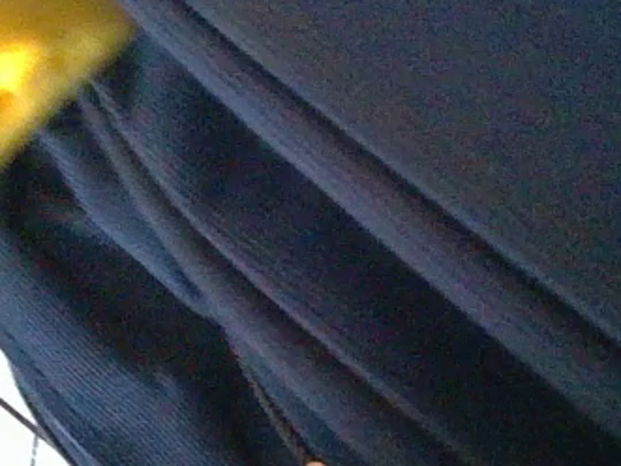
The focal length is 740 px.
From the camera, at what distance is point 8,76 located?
106 mm

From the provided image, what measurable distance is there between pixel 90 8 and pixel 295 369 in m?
0.067

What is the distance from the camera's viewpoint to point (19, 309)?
11.8 cm

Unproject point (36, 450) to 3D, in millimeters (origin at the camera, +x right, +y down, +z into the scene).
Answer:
(-103, 82, 278)

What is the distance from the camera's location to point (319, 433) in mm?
80

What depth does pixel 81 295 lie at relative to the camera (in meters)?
0.117

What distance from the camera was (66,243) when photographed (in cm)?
12.1

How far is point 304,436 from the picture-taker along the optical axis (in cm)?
8.2

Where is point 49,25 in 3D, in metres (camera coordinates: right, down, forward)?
(-0.037, -0.029, 0.109)

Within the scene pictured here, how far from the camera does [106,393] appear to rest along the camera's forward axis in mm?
112

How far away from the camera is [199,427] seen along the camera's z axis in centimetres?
10.6

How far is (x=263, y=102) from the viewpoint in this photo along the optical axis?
0.255 ft

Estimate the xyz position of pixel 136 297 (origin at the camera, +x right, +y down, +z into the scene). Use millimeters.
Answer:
(-27, 10, 117)
